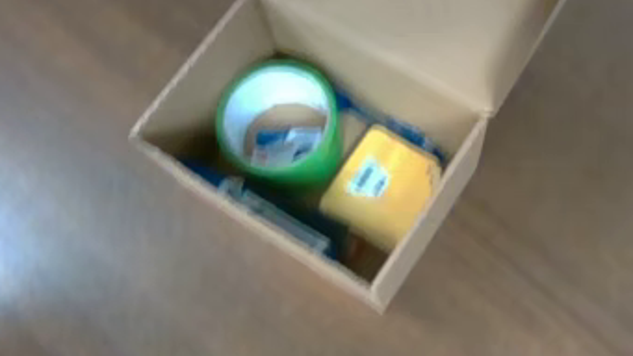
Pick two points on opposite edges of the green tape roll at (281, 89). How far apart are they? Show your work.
Actual size ≈ 9.5 cm
Opposite edges: (279, 60), (279, 184)
Size in pixels = 184 − 60 = 124 px
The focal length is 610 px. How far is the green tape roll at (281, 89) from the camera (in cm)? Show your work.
Distance = focal length × actual size / size in pixels = 610 × 9.5 / 124 = 46.7 cm
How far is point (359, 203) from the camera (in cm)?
45.9
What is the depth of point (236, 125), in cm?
46.1
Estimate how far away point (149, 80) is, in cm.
51.5
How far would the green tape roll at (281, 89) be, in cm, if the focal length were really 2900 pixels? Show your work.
Distance = focal length × actual size / size in pixels = 2900 × 9.5 / 124 = 222.2 cm
